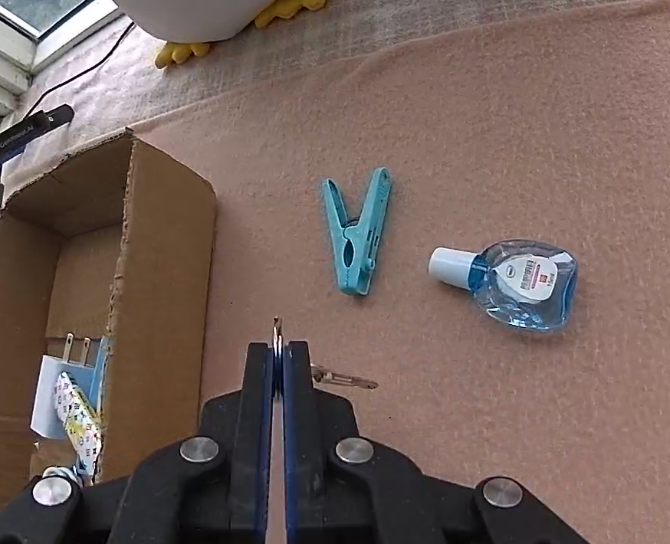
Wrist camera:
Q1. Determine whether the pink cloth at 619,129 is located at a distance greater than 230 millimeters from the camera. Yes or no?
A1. No.

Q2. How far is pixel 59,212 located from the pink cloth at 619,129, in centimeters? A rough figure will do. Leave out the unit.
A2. 32

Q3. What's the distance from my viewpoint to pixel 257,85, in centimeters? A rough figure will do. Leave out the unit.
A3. 27

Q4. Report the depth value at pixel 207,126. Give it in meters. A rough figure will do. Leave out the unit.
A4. 0.28

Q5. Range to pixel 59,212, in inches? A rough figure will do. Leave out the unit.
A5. 11

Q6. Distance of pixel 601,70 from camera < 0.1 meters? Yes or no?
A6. No.

